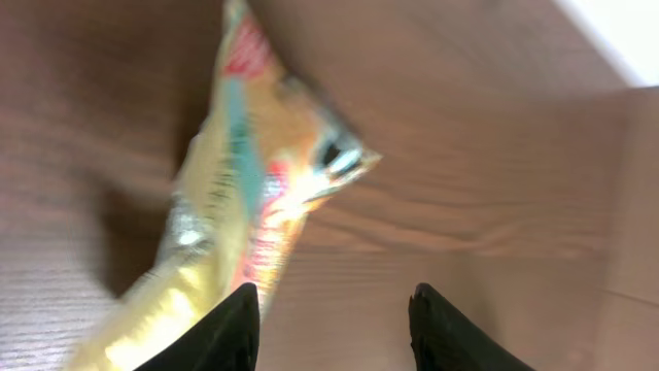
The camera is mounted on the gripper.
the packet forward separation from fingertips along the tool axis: 6.4 cm
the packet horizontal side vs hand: left
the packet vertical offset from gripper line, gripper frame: 2.2 cm up
